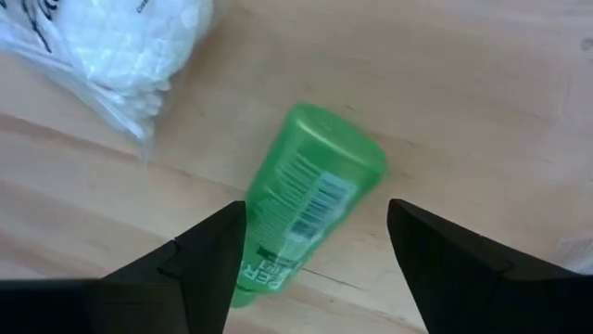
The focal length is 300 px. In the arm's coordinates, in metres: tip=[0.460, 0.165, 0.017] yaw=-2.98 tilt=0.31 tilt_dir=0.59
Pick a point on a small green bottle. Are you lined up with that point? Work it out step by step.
Small green bottle: pixel (324, 165)
Where the gripper would land: (324, 217)
Gap right in the picture ≈ 0.000 m
Gap up in the picture ≈ 0.025 m
Picture right, in the arm's axes = (cos(yaw), sin(yaw)) = (cos(-2.98), sin(-2.98)) = (-0.987, -0.161)
Picture up, in the arm's axes = (-sin(yaw), cos(yaw)) = (0.161, -0.987)
Move = gap right × picture right + gap up × picture up = 0.000 × (-0.987, -0.161) + 0.025 × (0.161, -0.987) = (0.004, -0.025) m
New position = tip + move = (0.460, 0.165) + (0.004, -0.025) = (0.464, 0.140) m
Distance to move = √(0.004² + (-0.025)²) = 0.025 m
Lined up (within 0.02 m)? 0.025 ≥ 0.02, so no
